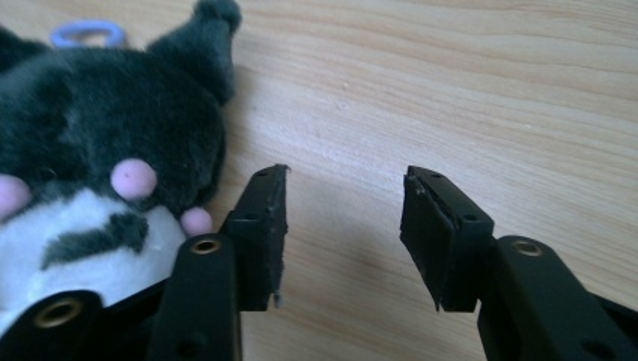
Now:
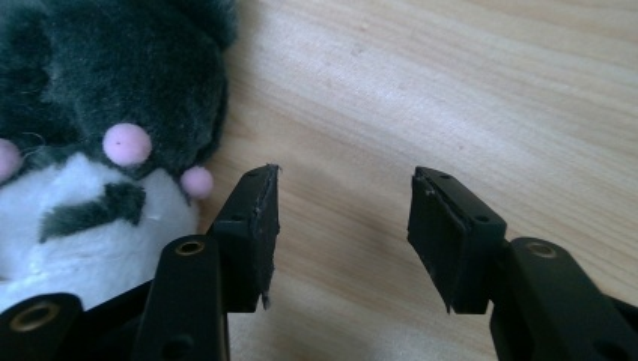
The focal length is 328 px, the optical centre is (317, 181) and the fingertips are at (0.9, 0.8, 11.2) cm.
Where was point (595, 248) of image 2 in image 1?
[589, 271]
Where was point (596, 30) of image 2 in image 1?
[542, 81]
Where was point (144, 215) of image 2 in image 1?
[146, 244]
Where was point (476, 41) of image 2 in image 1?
[443, 93]
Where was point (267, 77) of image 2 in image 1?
[260, 131]
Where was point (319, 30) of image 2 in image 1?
[306, 90]
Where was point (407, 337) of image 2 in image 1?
out of view
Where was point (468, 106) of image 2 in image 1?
[446, 146]
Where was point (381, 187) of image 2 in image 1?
[372, 224]
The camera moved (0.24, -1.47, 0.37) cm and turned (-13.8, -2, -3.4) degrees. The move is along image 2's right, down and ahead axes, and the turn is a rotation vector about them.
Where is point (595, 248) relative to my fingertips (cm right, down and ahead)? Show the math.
In image 1: (589, 271)
Lens distortion: small
Without the rotation = (589, 271) rotated by (13.8, 2, 3.4) degrees = (593, 207)
Shift in y = 207 - 248 = -41 px
Pixels from centre = 207 - 181 = 26 px
Depth = (focal length · move down - pixels from centre · move ahead) / shift = (328 · (-1.47) - 26 · 0.37) / (-41) = (-482.16 - 9.62) / (-41) = -491.78 / (-41) = 12.0 cm
Right of the camera = (x - centre x) · depth / focal length = (595 - 317) · 12.0 / 328 = 10.2 cm
Down from the camera = (y - centre y) · depth / focal length = (248 - 181) · 12.0 / 328 = 2.5 cm
From the fingertips = (right, down, depth) - fingertips = (10.2, 2.5, 12.0) - (0.9, 0.8, 11.2) = (9.3, 1.7, 0.8) cm
If I closed now, would that point be between the fingertips? no
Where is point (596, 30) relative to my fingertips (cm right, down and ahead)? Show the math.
In image 1: (542, 81)
Lens distortion: small
Without the rotation = (542, 81) rotated by (13.8, 2, 3.4) degrees = (594, -2)
Shift in y = -2 - 30 = -32 px
Pixels from centre = -2 - 181 = -183 px
Depth = (focal length · move down - pixels from centre · move ahead) / shift = (328 · (-1.47) - (-183) · 0.37) / (-32) = (-482.16 - (-67.71)) / (-32) = -414.45 / (-32) = 13.0 cm
Right of the camera = (x - centre x) · depth / focal length = (596 - 317) · 13.0 / 328 = 11.1 cm
Down from the camera = (y - centre y) · depth / focal length = (30 - 181) · 13.0 / 328 = -6.0 cm
From the fingertips = (right, down, depth) - fingertips = (11.1, -6.0, 13.0) - (0.9, 0.8, 11.2) = (10.2, -6.8, 1.8) cm
If I closed now, would that point be between the fingertips? no
